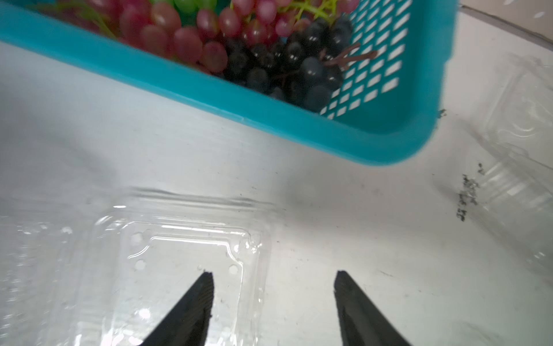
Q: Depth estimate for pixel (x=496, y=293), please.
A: 0.20 meters
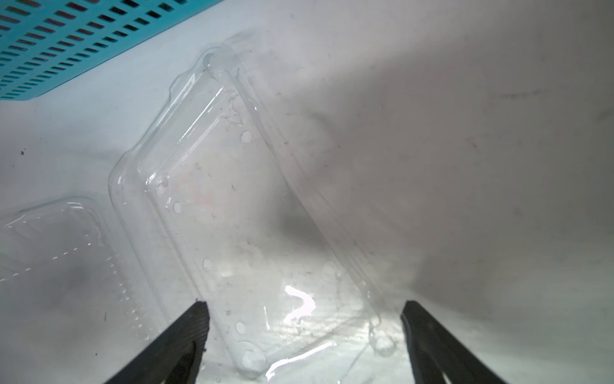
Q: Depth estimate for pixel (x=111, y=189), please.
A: 0.18 meters
